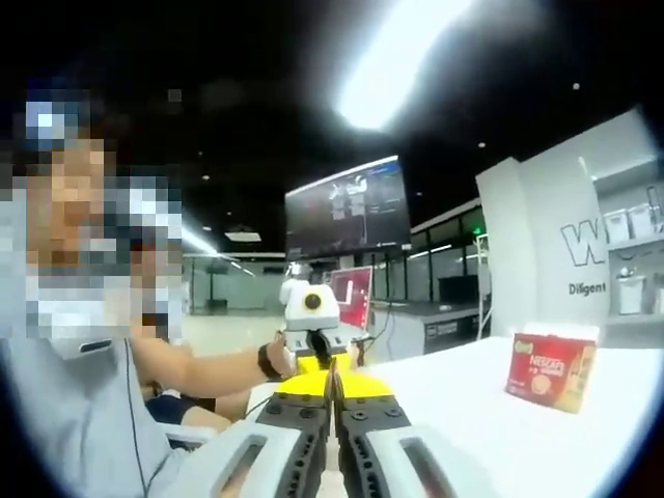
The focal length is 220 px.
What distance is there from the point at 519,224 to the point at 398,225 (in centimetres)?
221.9

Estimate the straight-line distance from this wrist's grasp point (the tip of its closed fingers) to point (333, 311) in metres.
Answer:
0.204

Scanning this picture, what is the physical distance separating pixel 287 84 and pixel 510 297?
10.266 feet

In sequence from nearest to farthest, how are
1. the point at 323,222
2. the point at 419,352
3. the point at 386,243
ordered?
1. the point at 386,243
2. the point at 323,222
3. the point at 419,352

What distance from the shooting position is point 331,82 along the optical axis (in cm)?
132.0

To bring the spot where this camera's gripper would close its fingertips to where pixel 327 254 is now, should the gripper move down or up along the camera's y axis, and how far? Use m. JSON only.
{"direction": "up", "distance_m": 0.107}

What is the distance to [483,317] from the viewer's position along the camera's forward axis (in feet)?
6.710

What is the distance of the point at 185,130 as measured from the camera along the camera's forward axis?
62.84 inches

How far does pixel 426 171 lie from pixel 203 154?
9.313 ft

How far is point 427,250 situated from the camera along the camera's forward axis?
425.6cm

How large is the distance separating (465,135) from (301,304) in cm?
247.3

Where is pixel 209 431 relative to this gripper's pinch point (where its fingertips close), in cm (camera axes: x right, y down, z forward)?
(-32.2, 35.4, 24.0)

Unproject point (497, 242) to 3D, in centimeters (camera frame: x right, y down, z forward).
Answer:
(198.7, -30.6, 210.3)

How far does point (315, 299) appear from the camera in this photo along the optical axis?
0.326 m

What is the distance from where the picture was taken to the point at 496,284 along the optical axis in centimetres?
212.1

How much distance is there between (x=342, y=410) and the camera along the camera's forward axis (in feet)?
0.228

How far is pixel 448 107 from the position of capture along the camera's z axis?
1.394 metres

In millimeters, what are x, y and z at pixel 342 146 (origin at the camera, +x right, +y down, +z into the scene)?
(108, -1345, 2181)

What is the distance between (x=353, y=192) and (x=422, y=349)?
189.5cm

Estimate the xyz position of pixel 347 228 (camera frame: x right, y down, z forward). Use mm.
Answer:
(52, -147, 824)

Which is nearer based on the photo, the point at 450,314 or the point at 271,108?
the point at 271,108

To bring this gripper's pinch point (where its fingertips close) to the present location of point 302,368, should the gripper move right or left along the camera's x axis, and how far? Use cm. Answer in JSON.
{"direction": "left", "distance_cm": 5.4}

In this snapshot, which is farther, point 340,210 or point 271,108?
point 271,108

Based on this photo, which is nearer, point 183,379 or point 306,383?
point 306,383

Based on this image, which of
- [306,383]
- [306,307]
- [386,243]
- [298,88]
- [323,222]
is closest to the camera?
[306,383]

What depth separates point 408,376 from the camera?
62.2 centimetres

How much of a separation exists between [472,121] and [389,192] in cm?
183.8
